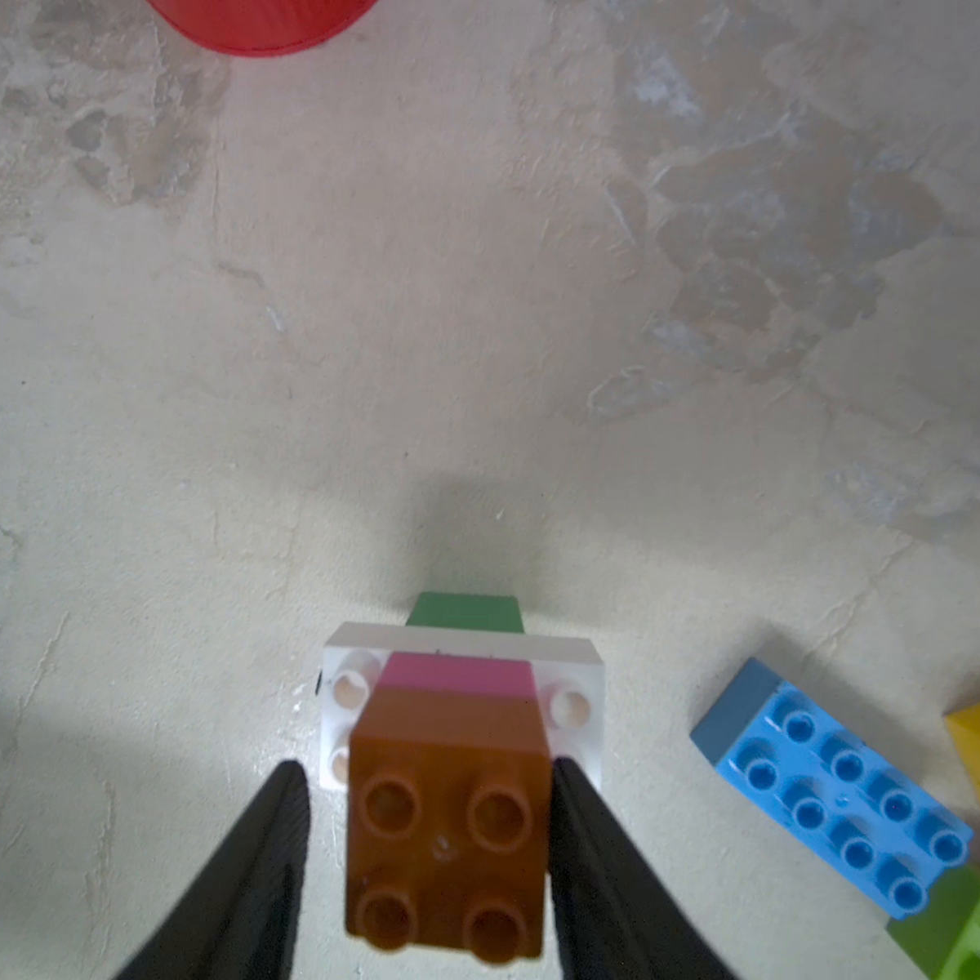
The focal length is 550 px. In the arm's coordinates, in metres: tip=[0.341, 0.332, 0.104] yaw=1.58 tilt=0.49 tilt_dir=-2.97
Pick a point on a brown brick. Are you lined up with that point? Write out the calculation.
Brown brick: at (444, 849)
Spot straight below the gripper: (429, 799)
Gap right in the image ≈ 0.003 m
Gap up in the image ≈ -0.001 m
Image right, in the arm's axes = (cos(yaw), sin(yaw)) = (cos(1.58), sin(1.58)) = (-0.009, 1.000)
Image up, in the arm's axes = (-sin(yaw), cos(yaw)) = (-1.000, -0.009)
Move = gap right · image right + gap up · image up = 0.003 · (-0.009, 1.000) + (-0.001) · (-1.000, -0.009) = (0.001, 0.003) m
Target = tip + move = (0.341, 0.332) + (0.001, 0.003) = (0.342, 0.335) m
Length of the move = √(0.001² + 0.003²) = 0.003 m
Lined up (within 0.02 m)? 0.003 < 0.02, so yes
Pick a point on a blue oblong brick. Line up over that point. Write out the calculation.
Blue oblong brick: at (839, 780)
Spot straight below the gripper: (429, 799)
Gap right in the image ≈ 0.109 m
Gap up in the image ≈ -0.023 m, after correcting for the viewing angle (in raw pixels, the point is above the landing spot)
Image right, in the arm's axes = (cos(yaw), sin(yaw)) = (cos(1.58), sin(1.58)) = (-0.009, 1.000)
Image up, in the arm's axes = (-sin(yaw), cos(yaw)) = (-1.000, -0.009)
Move = gap right · image right + gap up · image up = 0.109 · (-0.009, 1.000) + (-0.023) · (-1.000, -0.009) = (0.022, 0.109) m
Target = tip + move = (0.341, 0.332) + (0.022, 0.109) = (0.363, 0.441) m
Length of the move = √(0.022² + 0.109²) = 0.111 m
Lined up before moving (within 0.02 m)? 0.111 ≥ 0.02, so no
